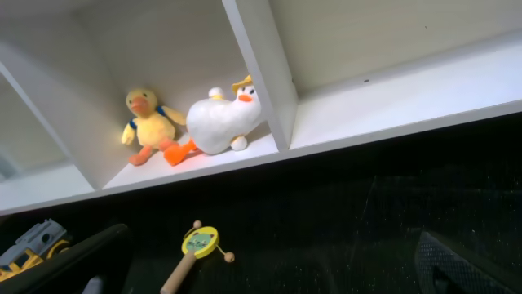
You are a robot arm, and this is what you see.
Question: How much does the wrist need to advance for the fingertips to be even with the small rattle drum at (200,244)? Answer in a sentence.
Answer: For the fingertips to be even with the small rattle drum at (200,244), the arm must advance 17.4 centimetres.

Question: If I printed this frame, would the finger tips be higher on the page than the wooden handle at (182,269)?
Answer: Yes.

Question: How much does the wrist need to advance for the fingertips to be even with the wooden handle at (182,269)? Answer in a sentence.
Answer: For the fingertips to be even with the wooden handle at (182,269), the arm must advance 13.6 centimetres.

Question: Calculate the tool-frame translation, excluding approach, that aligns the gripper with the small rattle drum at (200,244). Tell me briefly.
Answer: Move 8.2 centimetres left and 20.2 centimetres down.

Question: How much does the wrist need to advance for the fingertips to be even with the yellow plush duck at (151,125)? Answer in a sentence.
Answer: For the fingertips to be even with the yellow plush duck at (151,125), the arm must advance 34.8 centimetres.

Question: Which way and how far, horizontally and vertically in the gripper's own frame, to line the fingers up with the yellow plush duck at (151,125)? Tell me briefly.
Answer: You'd move 19.4 centimetres left and 10.8 centimetres down.

